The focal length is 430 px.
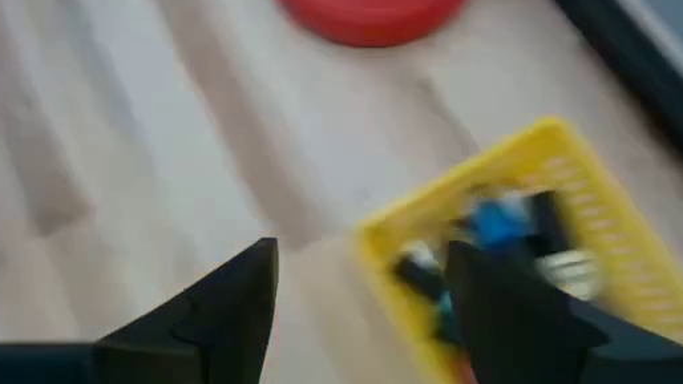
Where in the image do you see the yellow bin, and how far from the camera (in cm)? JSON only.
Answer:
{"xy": [562, 170], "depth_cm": 21.6}

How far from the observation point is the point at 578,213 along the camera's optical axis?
217 mm

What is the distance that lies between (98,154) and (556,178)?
0.26 metres

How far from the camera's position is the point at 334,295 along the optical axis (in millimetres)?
242

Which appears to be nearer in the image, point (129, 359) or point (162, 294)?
point (129, 359)

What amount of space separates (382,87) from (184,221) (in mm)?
144

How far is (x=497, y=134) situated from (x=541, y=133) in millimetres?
57

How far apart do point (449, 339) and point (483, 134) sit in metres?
0.12

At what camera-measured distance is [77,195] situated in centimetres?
26.0

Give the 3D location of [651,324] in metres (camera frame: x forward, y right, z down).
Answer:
(0.198, 0.137, 0.059)

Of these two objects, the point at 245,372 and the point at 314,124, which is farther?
the point at 314,124

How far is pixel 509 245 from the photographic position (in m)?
0.21

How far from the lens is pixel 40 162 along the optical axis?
0.871ft

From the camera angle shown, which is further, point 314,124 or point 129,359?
point 314,124

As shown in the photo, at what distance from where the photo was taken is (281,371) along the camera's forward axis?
23.4 cm

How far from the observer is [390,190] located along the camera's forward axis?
253mm

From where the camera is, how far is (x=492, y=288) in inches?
3.31

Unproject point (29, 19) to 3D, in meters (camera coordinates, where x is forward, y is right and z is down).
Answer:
(0.288, -0.216, -0.120)
